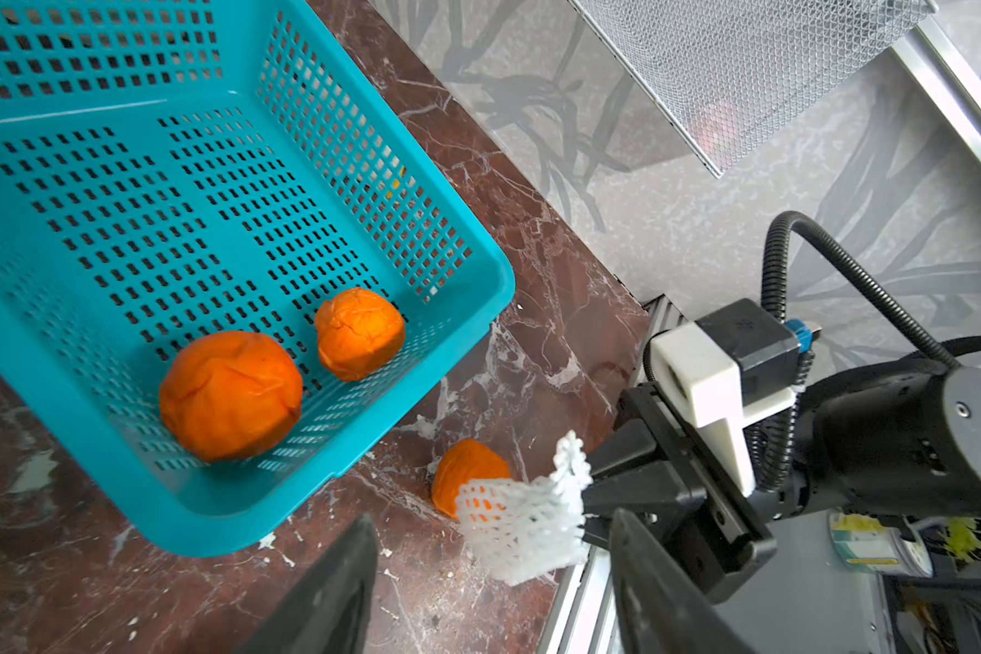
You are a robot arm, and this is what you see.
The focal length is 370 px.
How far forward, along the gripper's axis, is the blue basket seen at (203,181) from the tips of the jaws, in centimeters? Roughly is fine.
26cm
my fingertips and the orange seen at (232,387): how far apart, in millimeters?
181mm
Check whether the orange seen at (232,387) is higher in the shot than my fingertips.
Yes
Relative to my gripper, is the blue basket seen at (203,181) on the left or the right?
Left
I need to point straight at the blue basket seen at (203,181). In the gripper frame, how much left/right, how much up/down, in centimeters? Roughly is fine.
Left 24cm; up 5cm
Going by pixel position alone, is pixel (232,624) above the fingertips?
No
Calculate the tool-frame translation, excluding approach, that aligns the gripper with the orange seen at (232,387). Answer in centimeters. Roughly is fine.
Left 14cm; down 3cm
